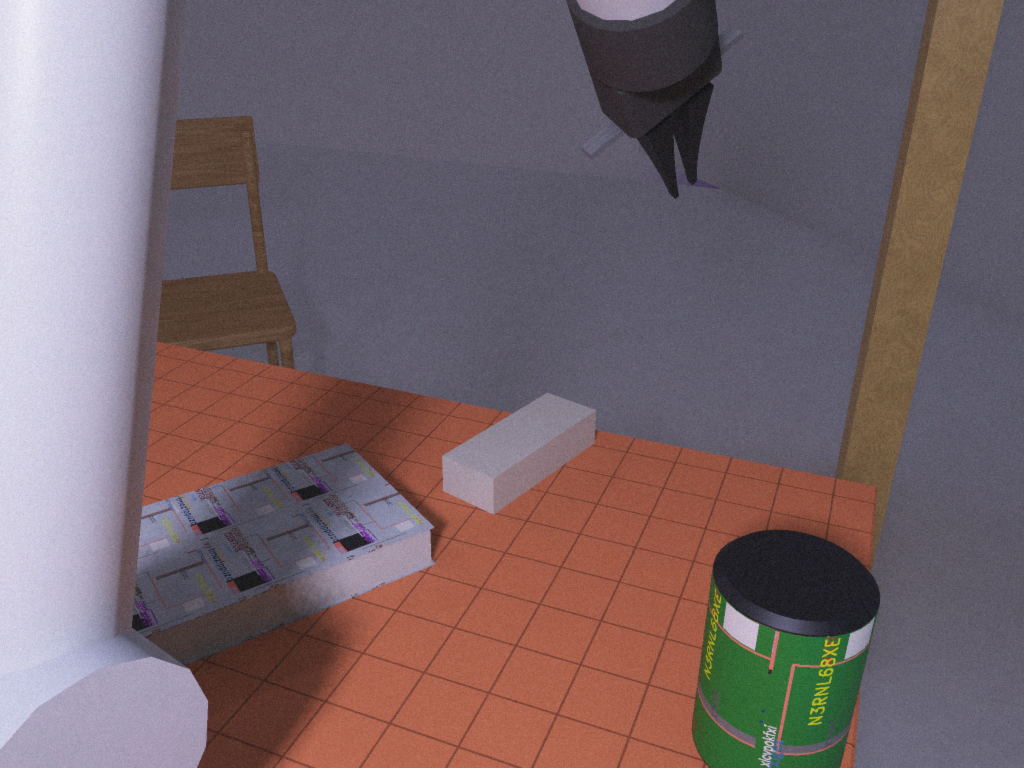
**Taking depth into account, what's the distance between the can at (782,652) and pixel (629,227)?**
The estimated distance from pixel (629,227) to the can at (782,652) is 401.8cm.

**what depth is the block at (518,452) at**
Along the camera's viewing axis, the block at (518,452) is 66.2cm out.

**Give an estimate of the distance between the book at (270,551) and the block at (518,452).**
A string stretched from the book at (270,551) to the block at (518,452) would measure 19.3cm.

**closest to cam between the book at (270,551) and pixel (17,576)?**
For the book at (270,551) versus pixel (17,576), closer to the camera is pixel (17,576).

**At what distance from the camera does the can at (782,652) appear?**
The can at (782,652) lies at roughly 39.1cm from the camera.

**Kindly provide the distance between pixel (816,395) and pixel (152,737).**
A string stretched from pixel (816,395) to pixel (152,737) would measure 266.0cm.

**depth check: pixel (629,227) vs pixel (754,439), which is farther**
Seen from the camera, of pixel (629,227) and pixel (754,439) the further one is pixel (629,227).

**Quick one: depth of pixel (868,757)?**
From the lens, pixel (868,757) is about 154.8cm away.

